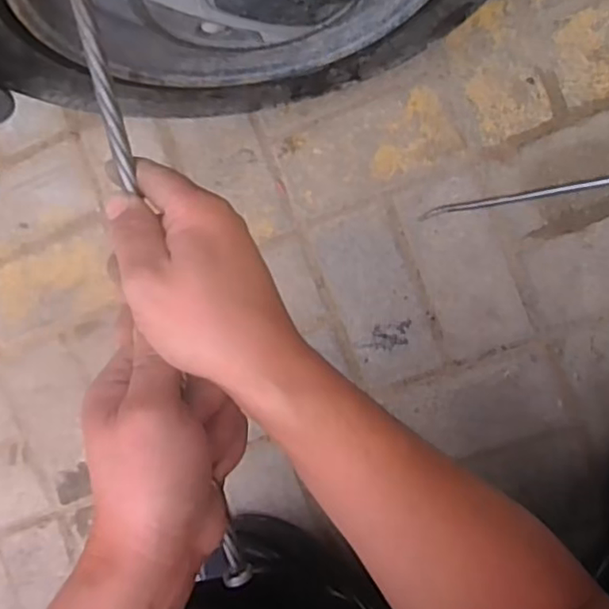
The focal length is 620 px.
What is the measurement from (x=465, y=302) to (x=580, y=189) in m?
0.162

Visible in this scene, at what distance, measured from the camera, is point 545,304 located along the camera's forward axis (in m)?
0.592

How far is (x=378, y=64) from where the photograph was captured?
51.8 centimetres

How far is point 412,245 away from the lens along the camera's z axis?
2.087 feet

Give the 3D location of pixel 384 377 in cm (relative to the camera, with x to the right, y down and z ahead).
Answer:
(9.2, 7.7, 66.0)

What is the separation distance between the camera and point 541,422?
60.2cm

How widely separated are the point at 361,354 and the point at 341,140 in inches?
8.93

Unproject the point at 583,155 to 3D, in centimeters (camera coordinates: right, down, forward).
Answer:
(27.9, -14.9, 56.5)

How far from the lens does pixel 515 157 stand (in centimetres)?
58.9

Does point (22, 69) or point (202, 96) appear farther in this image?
point (202, 96)

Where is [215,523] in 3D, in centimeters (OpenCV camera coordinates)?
(-3.9, 10.7, 32.2)

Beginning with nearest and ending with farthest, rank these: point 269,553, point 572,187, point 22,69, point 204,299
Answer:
1. point 204,299
2. point 22,69
3. point 572,187
4. point 269,553

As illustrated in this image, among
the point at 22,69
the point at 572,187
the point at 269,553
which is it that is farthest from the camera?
the point at 269,553

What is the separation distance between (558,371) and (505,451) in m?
0.100

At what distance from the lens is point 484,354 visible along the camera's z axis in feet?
2.034

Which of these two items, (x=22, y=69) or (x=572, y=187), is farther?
(x=572, y=187)

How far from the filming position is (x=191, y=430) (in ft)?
0.994

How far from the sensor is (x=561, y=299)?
0.584m

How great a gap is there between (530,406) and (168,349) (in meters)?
0.434

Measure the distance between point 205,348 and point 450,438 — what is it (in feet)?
1.371

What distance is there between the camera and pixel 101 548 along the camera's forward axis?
0.298 metres

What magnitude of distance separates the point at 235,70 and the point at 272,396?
12.44 inches

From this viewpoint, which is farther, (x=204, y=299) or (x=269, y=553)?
(x=269, y=553)
